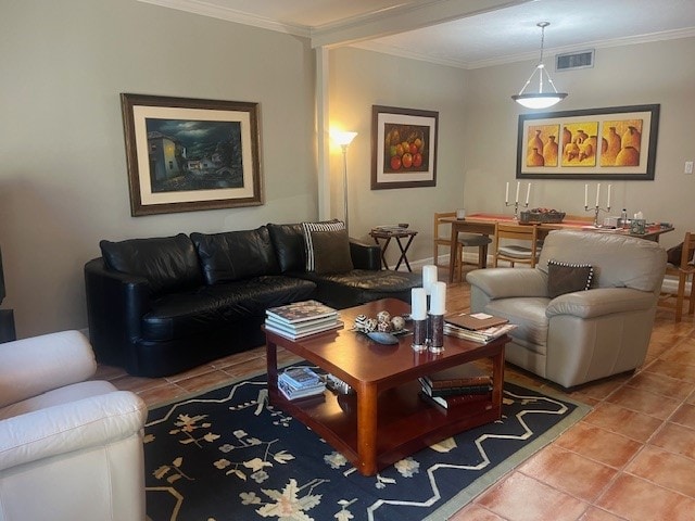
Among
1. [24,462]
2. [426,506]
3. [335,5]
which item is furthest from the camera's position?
[335,5]

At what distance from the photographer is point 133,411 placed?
5.28ft

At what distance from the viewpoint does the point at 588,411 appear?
278 cm

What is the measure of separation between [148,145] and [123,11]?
96 centimetres

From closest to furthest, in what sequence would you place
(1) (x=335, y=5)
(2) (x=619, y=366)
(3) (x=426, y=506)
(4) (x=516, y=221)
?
(3) (x=426, y=506), (2) (x=619, y=366), (1) (x=335, y=5), (4) (x=516, y=221)

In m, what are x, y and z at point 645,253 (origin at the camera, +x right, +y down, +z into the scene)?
(1.83, -0.04, 3.15)

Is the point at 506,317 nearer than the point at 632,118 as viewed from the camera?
Yes

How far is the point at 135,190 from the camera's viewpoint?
12.9 ft

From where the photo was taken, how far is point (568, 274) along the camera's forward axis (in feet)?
11.1

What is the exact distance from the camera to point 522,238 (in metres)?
5.18

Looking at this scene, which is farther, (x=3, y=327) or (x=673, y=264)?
(x=673, y=264)

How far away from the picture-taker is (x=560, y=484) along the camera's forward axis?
7.11ft

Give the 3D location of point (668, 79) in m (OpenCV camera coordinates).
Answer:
(3.20, -1.81, 5.13)

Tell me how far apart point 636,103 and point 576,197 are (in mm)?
1140

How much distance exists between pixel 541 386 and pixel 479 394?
634 mm

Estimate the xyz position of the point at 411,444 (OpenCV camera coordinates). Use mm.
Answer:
(287, 832, 2322)

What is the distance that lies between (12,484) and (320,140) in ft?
13.4

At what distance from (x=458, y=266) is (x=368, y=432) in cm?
395

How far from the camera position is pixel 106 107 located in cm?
374

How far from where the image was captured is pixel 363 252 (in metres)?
4.68

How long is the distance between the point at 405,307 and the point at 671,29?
4151mm

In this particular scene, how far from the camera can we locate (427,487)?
7.00 ft

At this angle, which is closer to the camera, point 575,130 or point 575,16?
point 575,16
